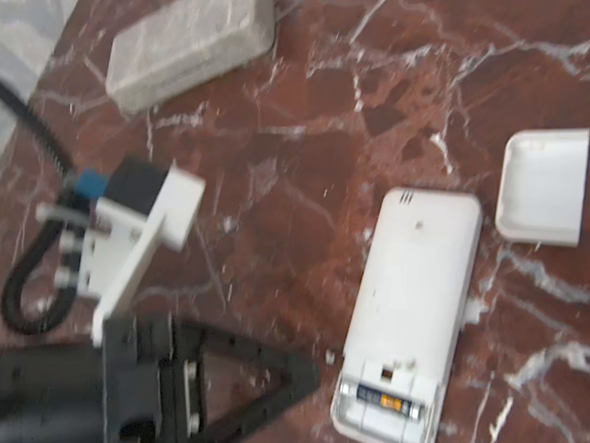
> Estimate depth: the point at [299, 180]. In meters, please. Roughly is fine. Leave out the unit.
0.34
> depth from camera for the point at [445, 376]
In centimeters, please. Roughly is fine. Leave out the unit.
24
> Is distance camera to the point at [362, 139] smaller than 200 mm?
no
